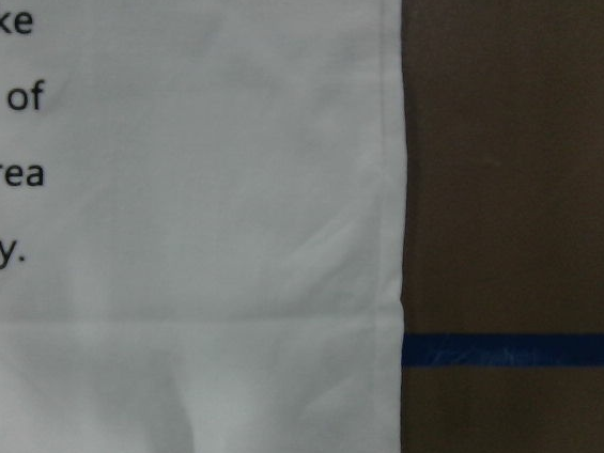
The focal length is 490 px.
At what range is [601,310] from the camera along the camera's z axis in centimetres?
15.1

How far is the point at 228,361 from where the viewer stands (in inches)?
5.82

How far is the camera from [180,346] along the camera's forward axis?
0.483 ft

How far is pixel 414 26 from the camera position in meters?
0.144

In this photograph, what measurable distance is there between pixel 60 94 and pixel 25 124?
0.014 metres

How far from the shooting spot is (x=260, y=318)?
0.484 ft

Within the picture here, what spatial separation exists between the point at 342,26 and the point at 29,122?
0.095m

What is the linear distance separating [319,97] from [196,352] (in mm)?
83

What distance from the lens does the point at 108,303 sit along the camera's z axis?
5.76 inches

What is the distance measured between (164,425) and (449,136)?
0.397ft

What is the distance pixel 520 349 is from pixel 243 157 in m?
0.101

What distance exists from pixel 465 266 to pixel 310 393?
0.197 ft

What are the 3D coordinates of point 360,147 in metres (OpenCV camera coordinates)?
(0.017, -0.023, 0.145)

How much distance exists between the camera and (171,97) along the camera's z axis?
0.142 m

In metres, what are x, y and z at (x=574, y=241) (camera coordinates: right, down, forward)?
(0.081, 0.005, 0.150)

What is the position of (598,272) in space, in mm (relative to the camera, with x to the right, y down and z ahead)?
(89, 14, 150)

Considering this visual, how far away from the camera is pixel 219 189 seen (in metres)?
0.145

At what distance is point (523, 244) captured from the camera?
149mm
